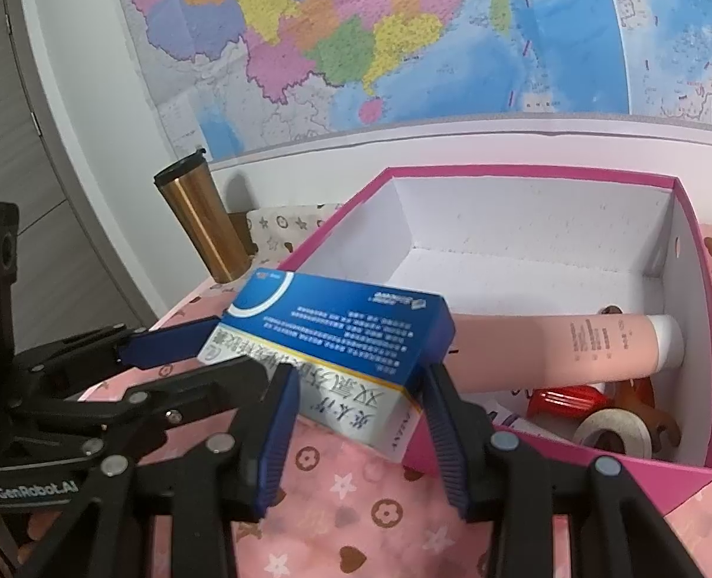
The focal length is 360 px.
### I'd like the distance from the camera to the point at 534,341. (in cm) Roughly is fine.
20 cm

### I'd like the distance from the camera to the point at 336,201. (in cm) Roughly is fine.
50 cm

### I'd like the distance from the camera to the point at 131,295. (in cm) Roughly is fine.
131 cm

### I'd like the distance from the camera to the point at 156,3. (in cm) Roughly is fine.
41 cm

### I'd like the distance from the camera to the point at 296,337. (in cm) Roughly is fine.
14 cm

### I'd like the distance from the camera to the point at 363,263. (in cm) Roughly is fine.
36 cm

